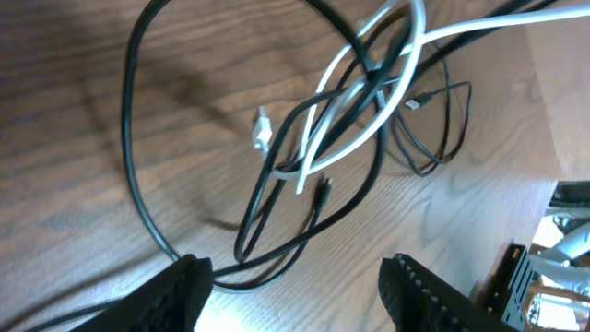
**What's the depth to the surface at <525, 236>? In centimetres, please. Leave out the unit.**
56.2

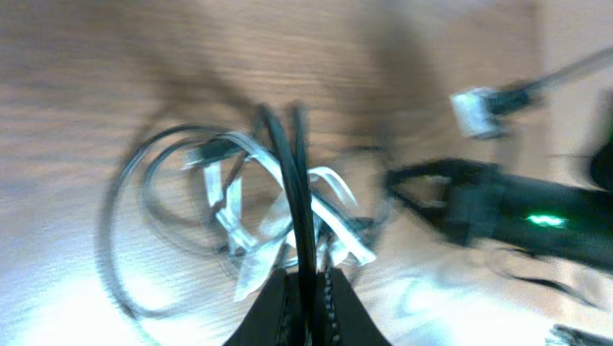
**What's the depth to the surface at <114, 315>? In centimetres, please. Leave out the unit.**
23.4

